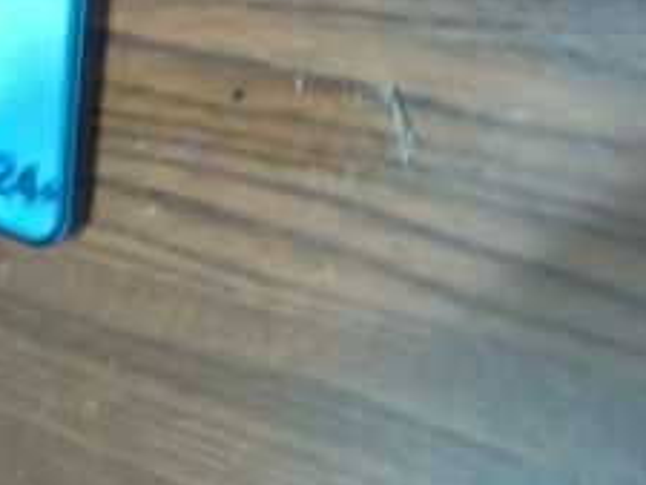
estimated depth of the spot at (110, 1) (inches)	7.4
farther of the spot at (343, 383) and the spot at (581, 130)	spot at (343, 383)
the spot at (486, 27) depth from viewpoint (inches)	6.3
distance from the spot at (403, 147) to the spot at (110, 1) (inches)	2.6
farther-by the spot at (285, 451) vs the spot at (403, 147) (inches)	1.2
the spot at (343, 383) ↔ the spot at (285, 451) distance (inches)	0.9
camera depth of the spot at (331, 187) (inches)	7.0
